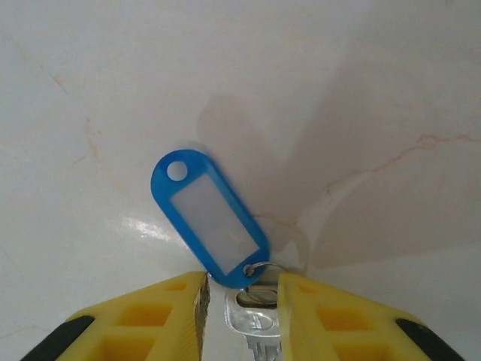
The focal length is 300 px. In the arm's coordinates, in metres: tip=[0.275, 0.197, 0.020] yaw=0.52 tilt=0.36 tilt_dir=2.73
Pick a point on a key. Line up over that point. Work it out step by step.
Key: at (255, 320)
Where the gripper would land: (246, 278)
Error right in the picture ≈ 0.004 m
Error up in the picture ≈ -0.016 m
Picture right, in the arm's axes = (cos(yaw), sin(yaw)) = (cos(0.52), sin(0.52)) = (0.868, 0.497)
Picture up, in the arm's axes = (-sin(yaw), cos(yaw)) = (-0.497, 0.868)
Move = error right × picture right + error up × picture up = 0.004 × (0.868, 0.497) + (-0.016) × (-0.497, 0.868) = (0.011, -0.012) m
New position = tip + move = (0.275, 0.197) + (0.011, -0.012) = (0.286, 0.185) m
Distance to move = √(0.011² + (-0.012)²) = 0.016 m
Already lined up (within 0.02 m)? 0.016 < 0.02, so yes
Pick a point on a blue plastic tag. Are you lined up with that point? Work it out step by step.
Blue plastic tag: at (209, 218)
Where the gripper would land: (246, 278)
Error right in the picture ≈ -0.014 m
Error up in the picture ≈ 0.018 m
Picture right, in the arm's axes = (cos(yaw), sin(yaw)) = (cos(0.52), sin(0.52)) = (0.868, 0.497)
Picture up, in the arm's axes = (-sin(yaw), cos(yaw)) = (-0.497, 0.868)
Move = error right × picture right + error up × picture up = -0.014 × (0.868, 0.497) + 0.018 × (-0.497, 0.868) = (-0.021, 0.009) m
New position = tip + move = (0.275, 0.197) + (-0.021, 0.009) = (0.254, 0.206) m
Distance to move = √((-0.021)² + 0.009²) = 0.023 m
Lined up (within 0.02 m)? 0.023 ≥ 0.02, so no
